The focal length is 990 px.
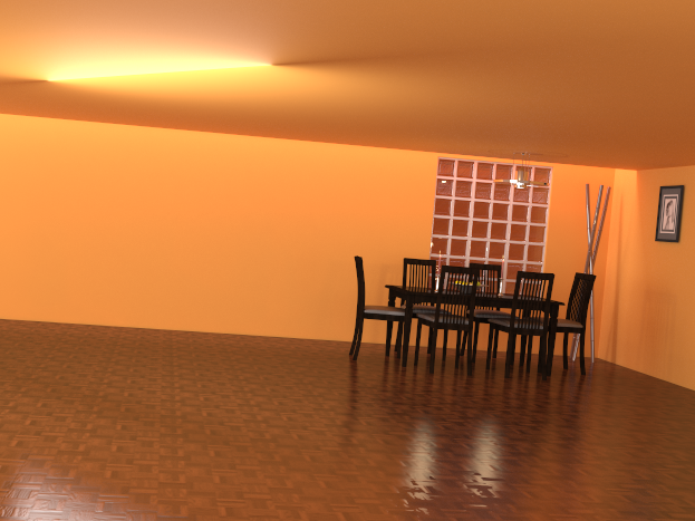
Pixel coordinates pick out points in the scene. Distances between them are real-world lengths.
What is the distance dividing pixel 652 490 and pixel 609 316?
4936mm

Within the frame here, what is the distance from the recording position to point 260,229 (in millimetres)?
8696

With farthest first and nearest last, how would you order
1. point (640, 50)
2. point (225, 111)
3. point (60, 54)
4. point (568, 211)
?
point (568, 211) > point (225, 111) > point (60, 54) > point (640, 50)

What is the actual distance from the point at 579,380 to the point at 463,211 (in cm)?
208

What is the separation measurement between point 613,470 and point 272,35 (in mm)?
2554

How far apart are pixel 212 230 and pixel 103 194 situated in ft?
3.26

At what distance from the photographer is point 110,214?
27.7 feet

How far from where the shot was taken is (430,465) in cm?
441

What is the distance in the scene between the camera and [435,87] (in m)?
4.72

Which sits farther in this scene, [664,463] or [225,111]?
[225,111]

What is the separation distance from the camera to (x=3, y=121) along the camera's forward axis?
8.25 m

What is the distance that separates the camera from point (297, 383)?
6334mm

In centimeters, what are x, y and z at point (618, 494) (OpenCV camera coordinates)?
(113, 98, 421)

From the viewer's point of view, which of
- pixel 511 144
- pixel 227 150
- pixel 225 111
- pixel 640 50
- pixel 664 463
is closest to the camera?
pixel 640 50

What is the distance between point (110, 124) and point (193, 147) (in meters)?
0.73

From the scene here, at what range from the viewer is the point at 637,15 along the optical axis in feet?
9.77

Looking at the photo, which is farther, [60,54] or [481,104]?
[481,104]

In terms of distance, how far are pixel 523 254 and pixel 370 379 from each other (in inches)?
116

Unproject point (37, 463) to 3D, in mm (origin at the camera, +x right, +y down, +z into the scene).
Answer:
(-1220, 799, 3821)

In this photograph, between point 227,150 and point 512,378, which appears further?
point 227,150

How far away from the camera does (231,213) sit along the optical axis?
864cm

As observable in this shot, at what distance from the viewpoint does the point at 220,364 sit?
6.85 metres

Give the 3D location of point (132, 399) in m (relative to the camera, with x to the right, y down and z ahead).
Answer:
(-1.16, 0.75, 5.28)
